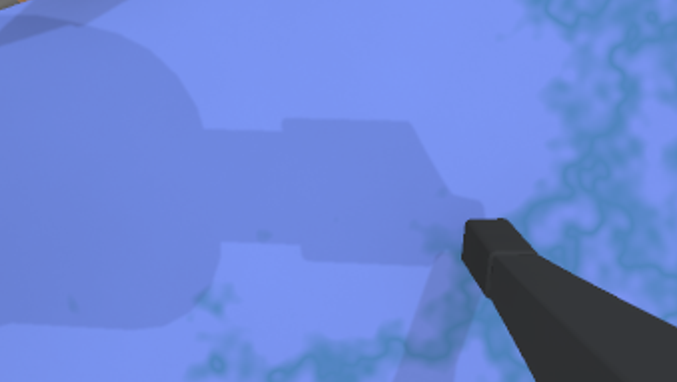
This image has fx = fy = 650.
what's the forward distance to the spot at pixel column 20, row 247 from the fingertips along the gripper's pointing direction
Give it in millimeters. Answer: 13mm.
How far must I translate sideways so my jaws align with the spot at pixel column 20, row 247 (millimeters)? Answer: 41mm left.
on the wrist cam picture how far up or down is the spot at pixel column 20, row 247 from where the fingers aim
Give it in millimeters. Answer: 8mm down.
